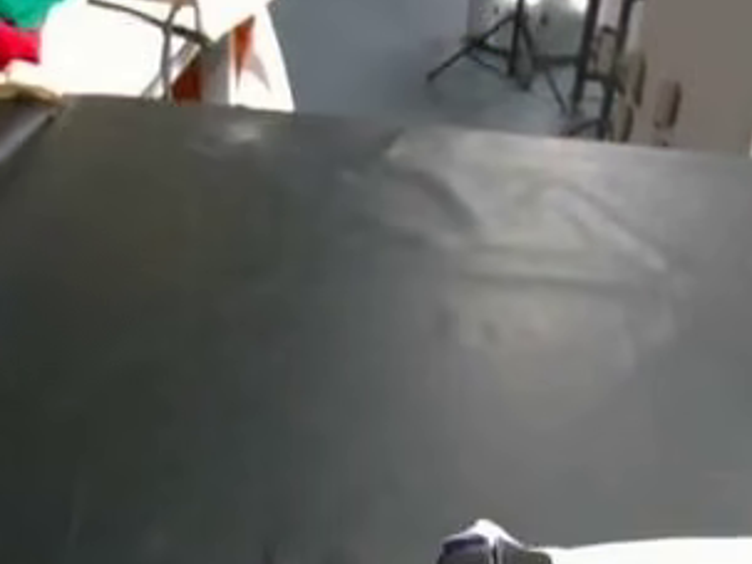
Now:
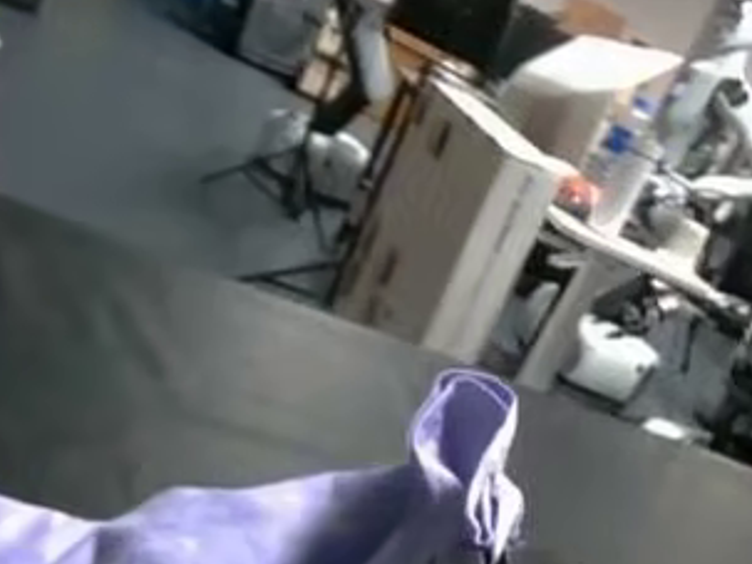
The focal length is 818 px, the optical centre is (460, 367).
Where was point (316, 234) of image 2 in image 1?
[555, 99]
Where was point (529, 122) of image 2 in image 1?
out of view
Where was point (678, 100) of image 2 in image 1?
out of view
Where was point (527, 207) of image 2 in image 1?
out of view
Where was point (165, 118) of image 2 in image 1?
[377, 26]
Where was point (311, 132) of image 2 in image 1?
out of view
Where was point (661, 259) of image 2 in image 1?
out of view
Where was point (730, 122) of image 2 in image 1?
out of view
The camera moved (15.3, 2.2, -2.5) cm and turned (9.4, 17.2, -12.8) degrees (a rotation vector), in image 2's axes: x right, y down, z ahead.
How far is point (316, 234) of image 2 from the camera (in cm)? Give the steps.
Match in image 1: (555, 99)
Lens distortion: small
With the camera's turn undone = (555, 99) rotated by (-9.4, -17.2, 12.8) degrees = (351, 240)
Disparity in x = 351 - 316 = 35 px
Pixels from centre = 351 - 460 = -109 px
Depth = (focal length * move right - pixels from centre * move ahead) / disparity = (818 * 15.3 - (-109) * (-2.5)) / 35 = (12515.4 - 272.5) / 35 = 12242.9 / 35 = 349.8 cm
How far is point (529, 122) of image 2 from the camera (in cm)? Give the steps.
Match in image 1: out of view, so can't triangulate
Depth: about 281.9 cm
